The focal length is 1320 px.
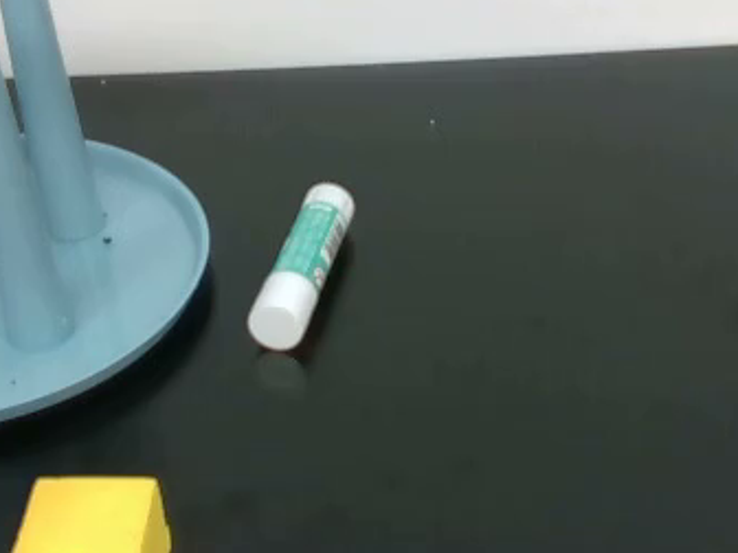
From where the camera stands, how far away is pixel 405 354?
16.38 inches

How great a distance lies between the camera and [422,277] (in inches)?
17.73

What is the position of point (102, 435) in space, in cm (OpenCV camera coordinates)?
(-7.9, 4.7, 39.0)

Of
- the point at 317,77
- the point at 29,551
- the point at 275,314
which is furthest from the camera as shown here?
the point at 317,77

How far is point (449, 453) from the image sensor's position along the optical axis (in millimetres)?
378

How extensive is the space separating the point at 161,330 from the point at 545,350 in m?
0.122

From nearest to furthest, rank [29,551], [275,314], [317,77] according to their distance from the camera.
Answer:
[29,551] → [275,314] → [317,77]

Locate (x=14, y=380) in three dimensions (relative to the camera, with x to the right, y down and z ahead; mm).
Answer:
(-109, 32, 406)

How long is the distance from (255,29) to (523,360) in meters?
0.252

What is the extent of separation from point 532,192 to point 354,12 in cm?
15.1

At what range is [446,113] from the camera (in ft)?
1.768

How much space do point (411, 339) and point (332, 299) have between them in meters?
0.034

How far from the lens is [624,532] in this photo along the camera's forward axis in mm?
351

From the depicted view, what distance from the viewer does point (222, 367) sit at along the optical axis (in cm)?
41.4

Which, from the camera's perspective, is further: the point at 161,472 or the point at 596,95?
the point at 596,95

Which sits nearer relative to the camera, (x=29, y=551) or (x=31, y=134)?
(x=29, y=551)

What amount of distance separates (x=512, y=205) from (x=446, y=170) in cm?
3.4

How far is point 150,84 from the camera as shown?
1.862 feet

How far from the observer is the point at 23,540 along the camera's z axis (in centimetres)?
31.5

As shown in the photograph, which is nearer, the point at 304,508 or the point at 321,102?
the point at 304,508

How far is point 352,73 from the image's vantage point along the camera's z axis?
1.868 feet

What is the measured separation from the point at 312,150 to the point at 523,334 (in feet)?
0.456

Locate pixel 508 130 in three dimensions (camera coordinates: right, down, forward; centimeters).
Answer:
(5.4, -5.7, 52.6)
